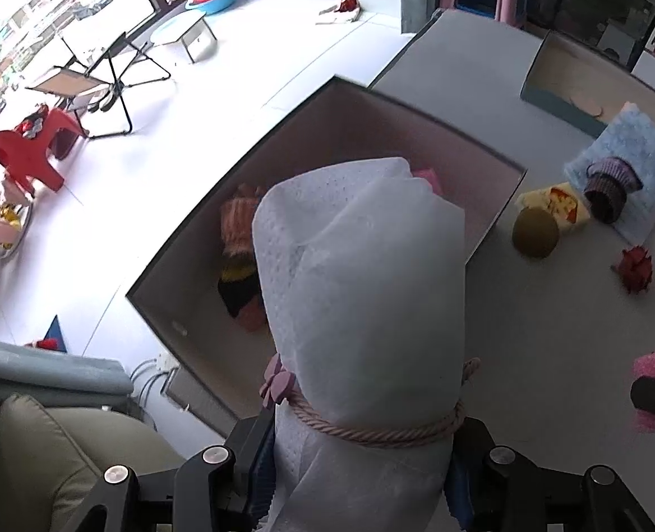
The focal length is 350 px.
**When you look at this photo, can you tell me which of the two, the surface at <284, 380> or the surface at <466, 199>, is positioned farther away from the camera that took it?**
the surface at <466, 199>

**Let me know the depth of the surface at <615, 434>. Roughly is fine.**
212 millimetres

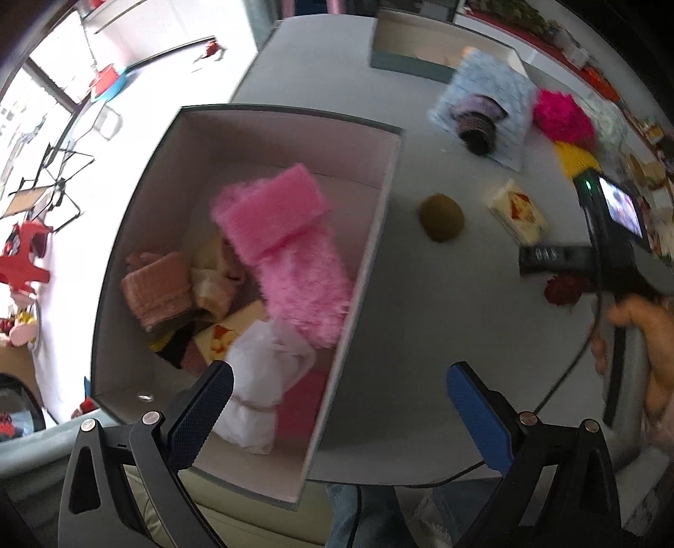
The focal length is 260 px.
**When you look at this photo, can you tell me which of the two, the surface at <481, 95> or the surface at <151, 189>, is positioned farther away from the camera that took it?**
the surface at <481, 95>

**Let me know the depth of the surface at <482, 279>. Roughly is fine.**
231 millimetres

